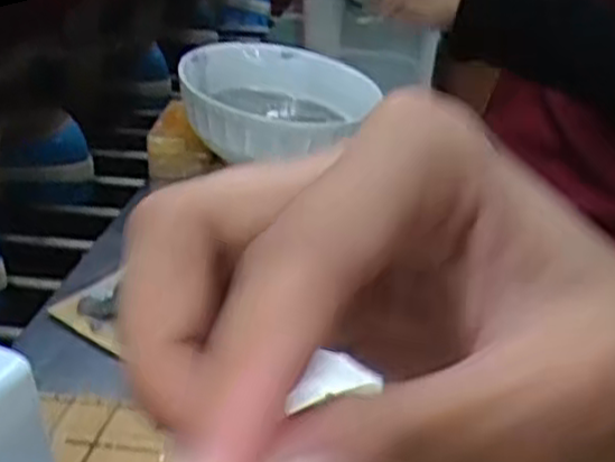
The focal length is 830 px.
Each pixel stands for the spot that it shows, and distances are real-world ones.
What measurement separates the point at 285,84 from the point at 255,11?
60.1cm

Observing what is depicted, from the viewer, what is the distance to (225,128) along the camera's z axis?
26.23 inches

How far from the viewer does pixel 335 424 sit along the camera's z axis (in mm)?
118

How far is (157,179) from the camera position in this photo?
29.72 inches

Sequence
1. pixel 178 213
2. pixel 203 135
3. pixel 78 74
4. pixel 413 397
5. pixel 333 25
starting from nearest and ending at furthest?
pixel 413 397, pixel 178 213, pixel 203 135, pixel 78 74, pixel 333 25

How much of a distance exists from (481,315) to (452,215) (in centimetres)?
1.9

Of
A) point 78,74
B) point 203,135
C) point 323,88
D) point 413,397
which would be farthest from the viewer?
point 78,74

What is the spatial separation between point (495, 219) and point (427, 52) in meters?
1.04

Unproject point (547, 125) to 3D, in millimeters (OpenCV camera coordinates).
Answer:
(223, -98, 775)

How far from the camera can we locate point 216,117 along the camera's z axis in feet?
2.19

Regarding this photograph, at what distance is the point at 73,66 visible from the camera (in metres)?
1.03

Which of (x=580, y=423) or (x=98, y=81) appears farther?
(x=98, y=81)

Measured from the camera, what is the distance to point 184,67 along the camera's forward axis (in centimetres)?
74.0

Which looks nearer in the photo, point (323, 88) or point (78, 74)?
point (323, 88)

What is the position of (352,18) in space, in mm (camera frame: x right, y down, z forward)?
(65, -309, 1210)

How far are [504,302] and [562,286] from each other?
11mm

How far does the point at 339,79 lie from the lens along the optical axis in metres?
0.77

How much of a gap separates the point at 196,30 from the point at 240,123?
0.58 meters

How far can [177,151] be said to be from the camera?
0.74m

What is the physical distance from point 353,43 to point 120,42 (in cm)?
41.5

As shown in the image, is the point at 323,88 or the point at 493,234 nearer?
the point at 493,234

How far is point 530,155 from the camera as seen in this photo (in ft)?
2.75

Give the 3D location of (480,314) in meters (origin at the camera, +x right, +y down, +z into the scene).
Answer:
(0.031, 0.015, 0.150)
